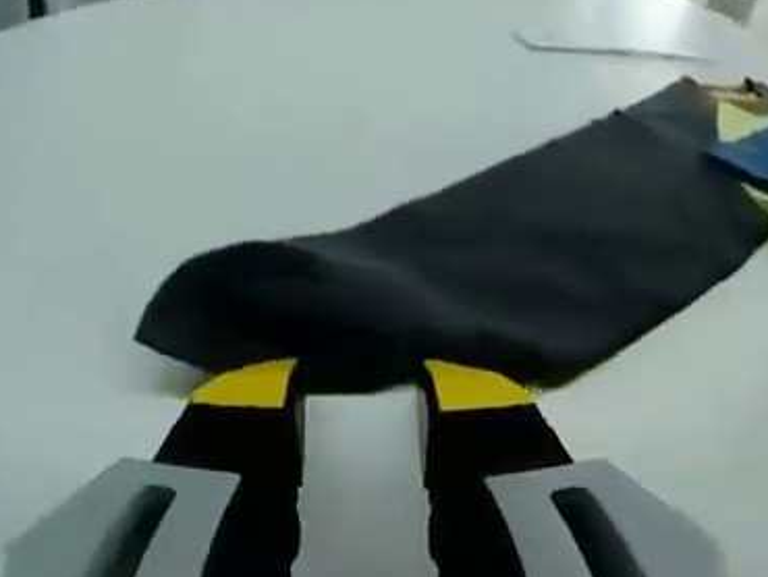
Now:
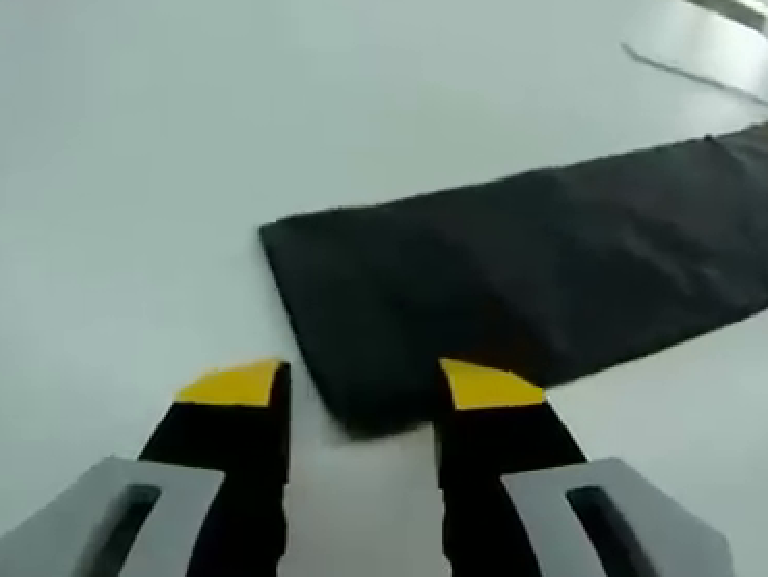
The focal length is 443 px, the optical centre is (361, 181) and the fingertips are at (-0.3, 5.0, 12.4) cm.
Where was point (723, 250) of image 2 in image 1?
[656, 233]
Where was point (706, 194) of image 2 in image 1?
[628, 172]
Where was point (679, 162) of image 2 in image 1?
[592, 146]
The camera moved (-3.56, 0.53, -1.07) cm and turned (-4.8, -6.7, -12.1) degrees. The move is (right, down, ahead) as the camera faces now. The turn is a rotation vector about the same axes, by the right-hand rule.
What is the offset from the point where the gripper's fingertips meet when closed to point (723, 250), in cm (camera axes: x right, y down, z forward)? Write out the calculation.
In image 1: (656, 233)
Lens distortion: too large to triangulate
Estimated depth ≈ 17.6 cm
Right of the camera ≈ 19.5 cm
Down from the camera ≈ 3.7 cm
Offset = (right, down, depth) − fingertips = (19.5, 3.7, 17.6) − (-0.3, 5.0, 12.4) = (19.8, -1.3, 5.2) cm
If I closed now, would that point be between the fingertips? no
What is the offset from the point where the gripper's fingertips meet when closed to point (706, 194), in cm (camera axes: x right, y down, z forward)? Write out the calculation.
In image 1: (628, 172)
Lens distortion: too large to triangulate
Estimated depth ≈ 20.7 cm
Right of the camera ≈ 20.9 cm
Down from the camera ≈ 0.8 cm
Offset = (right, down, depth) − fingertips = (20.9, 0.8, 20.7) − (-0.3, 5.0, 12.4) = (21.2, -4.2, 8.3) cm
If I closed now, would that point be between the fingertips? no
